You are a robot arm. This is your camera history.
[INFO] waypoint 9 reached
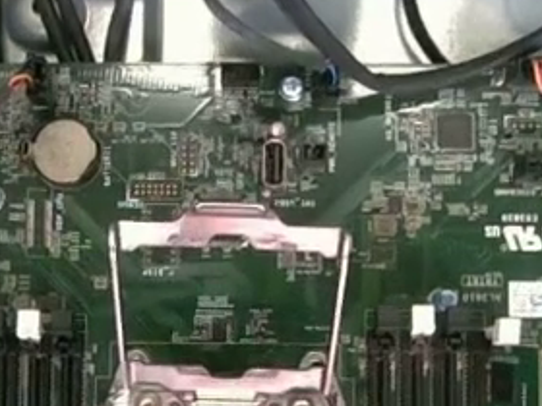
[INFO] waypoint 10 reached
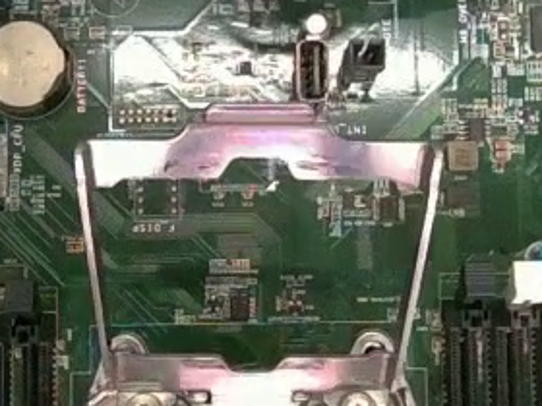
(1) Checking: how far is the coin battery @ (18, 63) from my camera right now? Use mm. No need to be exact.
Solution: 173
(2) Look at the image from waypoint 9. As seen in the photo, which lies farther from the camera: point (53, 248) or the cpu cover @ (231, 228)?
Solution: point (53, 248)
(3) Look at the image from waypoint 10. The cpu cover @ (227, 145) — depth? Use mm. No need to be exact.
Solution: 132
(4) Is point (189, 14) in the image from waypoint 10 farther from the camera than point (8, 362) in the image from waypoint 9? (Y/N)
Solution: N
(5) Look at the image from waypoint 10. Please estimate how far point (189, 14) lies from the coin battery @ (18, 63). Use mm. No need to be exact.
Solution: 41
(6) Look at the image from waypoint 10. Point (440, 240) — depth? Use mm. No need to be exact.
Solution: 177
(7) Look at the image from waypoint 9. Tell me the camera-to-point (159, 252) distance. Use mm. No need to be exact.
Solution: 239
